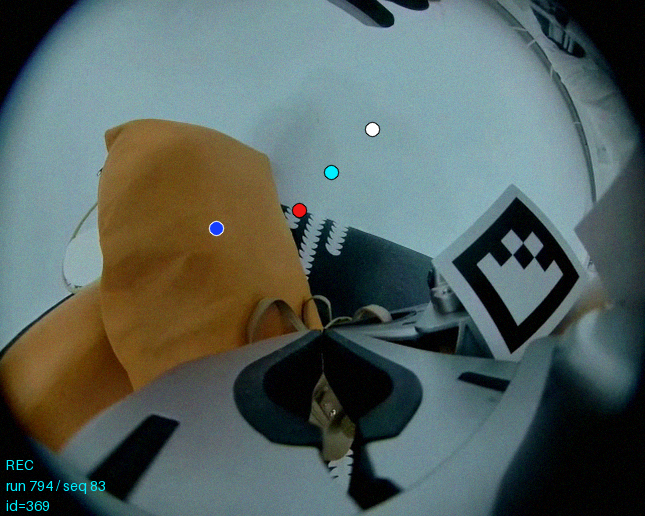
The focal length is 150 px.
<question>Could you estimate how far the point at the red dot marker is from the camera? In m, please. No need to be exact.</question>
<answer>0.44 meters, roughly.</answer>
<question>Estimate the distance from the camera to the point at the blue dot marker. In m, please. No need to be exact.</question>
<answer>Roughly 0.17 meters.</answer>
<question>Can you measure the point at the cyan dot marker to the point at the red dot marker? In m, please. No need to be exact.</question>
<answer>Just about 0.15 meters.</answer>
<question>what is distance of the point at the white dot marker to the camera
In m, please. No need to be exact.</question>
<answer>About 0.37 meters.</answer>
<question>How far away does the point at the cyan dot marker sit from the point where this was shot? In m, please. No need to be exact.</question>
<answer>It's 0.42 meters away.</answer>
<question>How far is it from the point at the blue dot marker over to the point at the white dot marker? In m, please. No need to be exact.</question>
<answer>Best guess: 0.50 meters.</answer>
